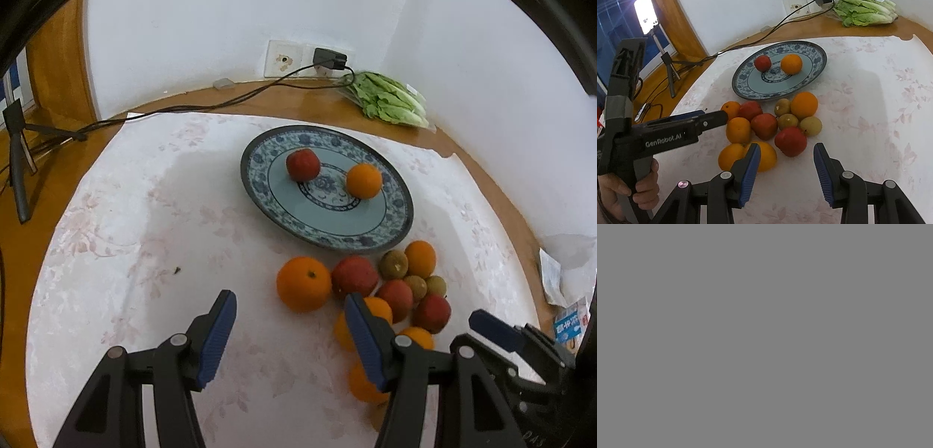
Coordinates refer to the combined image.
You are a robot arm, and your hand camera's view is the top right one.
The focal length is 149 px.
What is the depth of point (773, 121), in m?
0.17
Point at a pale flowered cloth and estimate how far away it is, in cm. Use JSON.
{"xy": [896, 115], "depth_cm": 15.0}
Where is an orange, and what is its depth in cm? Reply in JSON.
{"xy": [765, 155], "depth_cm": 14.5}
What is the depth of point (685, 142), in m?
0.10
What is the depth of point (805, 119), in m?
0.17
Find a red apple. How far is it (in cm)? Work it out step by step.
Pixel: (790, 141)
Edge pixels: (781, 131), (802, 152)
Size in the image = √((802 - 781)² + (152 - 131)²) = 30 px
Real size ≈ 3.0 cm
Distance from the camera = focal length · real size / size in the image = 149 · 3.0 / 30 = 14.9 cm
